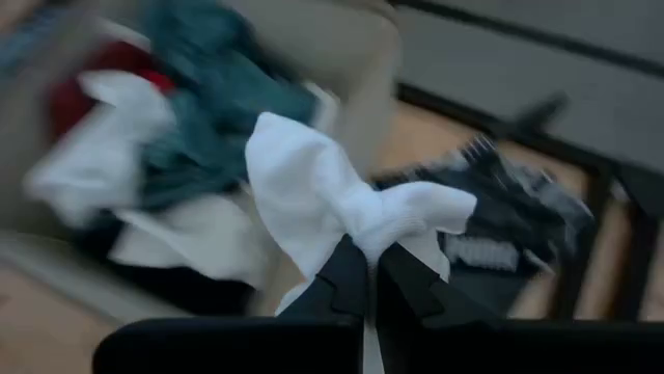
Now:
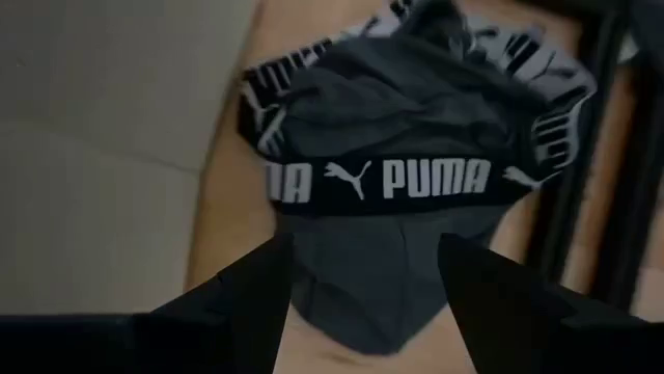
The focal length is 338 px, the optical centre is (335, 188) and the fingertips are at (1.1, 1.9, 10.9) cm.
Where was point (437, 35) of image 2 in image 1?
[487, 171]
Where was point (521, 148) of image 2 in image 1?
[538, 242]
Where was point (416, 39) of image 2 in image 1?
[478, 174]
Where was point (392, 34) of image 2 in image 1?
[464, 170]
